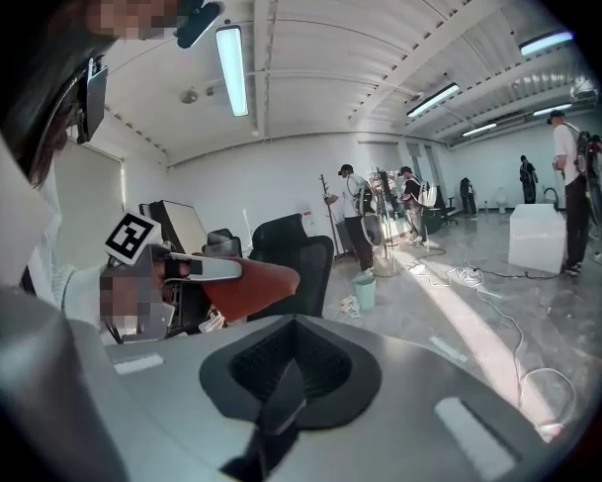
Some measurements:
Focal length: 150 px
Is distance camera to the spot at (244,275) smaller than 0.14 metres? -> No
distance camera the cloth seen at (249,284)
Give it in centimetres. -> It's about 21.1 centimetres away.
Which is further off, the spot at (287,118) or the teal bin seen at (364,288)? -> The spot at (287,118) is further.
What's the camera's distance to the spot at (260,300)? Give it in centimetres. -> The camera is 21.2 centimetres from the spot at (260,300).
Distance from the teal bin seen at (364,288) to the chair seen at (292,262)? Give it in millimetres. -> Close to 994 millimetres.
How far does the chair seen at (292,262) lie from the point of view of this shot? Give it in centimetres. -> It's 72.1 centimetres away.
